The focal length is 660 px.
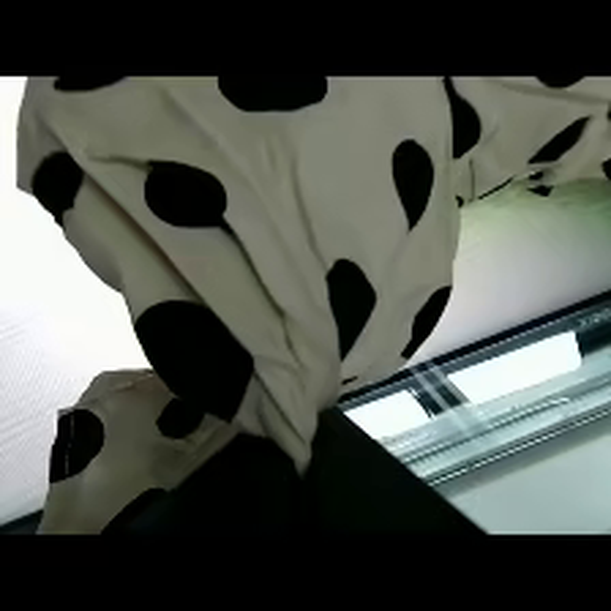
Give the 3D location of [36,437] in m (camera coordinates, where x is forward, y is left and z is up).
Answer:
(0.329, 0.125, -0.061)

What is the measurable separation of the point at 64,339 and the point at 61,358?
1.0 centimetres

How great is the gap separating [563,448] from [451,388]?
0.221 feet

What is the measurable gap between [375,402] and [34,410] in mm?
176

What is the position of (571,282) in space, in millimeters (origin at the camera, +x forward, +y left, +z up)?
(353, -155, 19)

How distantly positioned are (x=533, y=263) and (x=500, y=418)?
86 mm

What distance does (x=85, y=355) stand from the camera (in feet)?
1.066

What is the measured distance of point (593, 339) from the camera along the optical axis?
362mm

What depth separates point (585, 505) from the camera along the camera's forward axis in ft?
1.163

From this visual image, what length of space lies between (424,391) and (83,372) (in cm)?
17.9

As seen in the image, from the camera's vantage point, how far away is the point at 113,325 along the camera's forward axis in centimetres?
32.3

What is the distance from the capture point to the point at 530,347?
358 millimetres

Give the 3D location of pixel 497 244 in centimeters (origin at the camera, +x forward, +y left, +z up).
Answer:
(34.1, -11.1, 3.8)

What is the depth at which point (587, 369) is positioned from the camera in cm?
36.5

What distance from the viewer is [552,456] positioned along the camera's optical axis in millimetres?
351

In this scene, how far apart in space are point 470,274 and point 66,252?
20.3 cm

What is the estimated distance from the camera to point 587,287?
355mm

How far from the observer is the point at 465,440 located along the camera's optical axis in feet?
1.163
